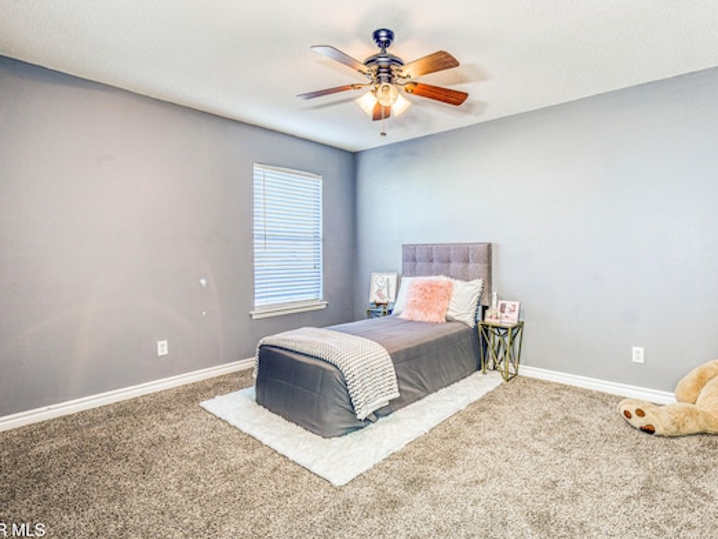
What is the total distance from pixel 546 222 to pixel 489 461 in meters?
2.18

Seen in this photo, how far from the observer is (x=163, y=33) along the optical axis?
95.9 inches

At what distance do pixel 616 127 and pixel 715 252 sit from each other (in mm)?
1189

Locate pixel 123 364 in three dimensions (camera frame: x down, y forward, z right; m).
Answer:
(0.75, 3.34, -1.86)

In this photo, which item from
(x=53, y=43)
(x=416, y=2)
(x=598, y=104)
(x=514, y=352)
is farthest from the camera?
(x=514, y=352)

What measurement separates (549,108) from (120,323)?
13.2ft

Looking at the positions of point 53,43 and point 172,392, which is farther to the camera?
point 172,392

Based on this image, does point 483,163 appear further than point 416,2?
Yes

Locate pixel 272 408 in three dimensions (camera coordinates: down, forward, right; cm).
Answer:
(99, 291, -60)

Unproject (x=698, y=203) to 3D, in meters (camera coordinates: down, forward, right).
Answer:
(-0.48, 2.67, 2.44)

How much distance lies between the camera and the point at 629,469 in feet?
6.62

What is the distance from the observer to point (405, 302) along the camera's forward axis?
392cm

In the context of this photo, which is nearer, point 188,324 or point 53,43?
point 53,43

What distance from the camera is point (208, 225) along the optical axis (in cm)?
384

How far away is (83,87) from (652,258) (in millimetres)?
4475

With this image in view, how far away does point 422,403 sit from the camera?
300 centimetres

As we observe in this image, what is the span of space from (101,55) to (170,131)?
2.82 ft

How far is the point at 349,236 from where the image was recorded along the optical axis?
5116 mm

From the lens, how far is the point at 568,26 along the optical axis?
7.08 ft

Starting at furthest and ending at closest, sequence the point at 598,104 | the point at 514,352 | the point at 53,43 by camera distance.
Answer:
the point at 514,352, the point at 598,104, the point at 53,43

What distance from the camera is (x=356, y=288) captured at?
5.20m

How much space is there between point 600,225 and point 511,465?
2105 millimetres

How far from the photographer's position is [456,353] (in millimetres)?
3410
